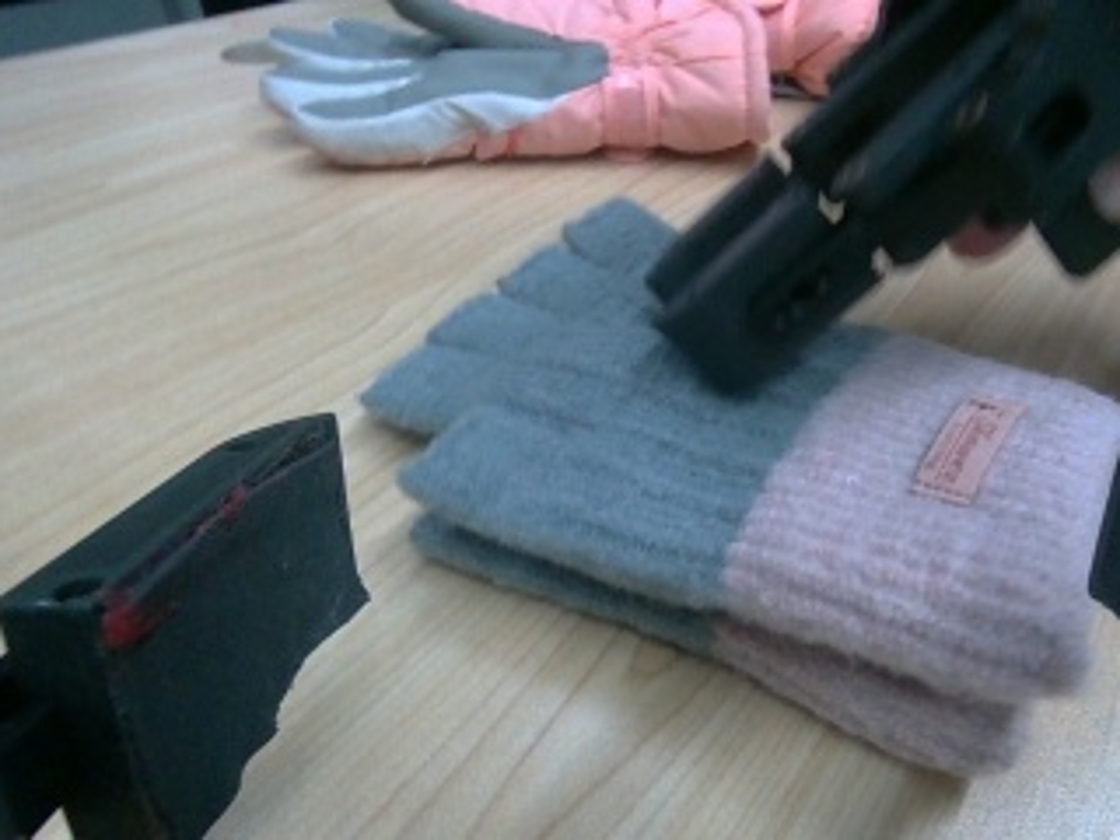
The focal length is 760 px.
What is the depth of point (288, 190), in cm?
28.5
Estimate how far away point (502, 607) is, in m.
0.149
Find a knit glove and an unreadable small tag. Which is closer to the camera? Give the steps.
Knit glove: at (533, 78), depth ≈ 29.8 cm
Unreadable small tag: at (974, 435), depth ≈ 13.3 cm
Compare the depths: 13.3 < 29.8
Closer: unreadable small tag
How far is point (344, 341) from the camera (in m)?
0.215
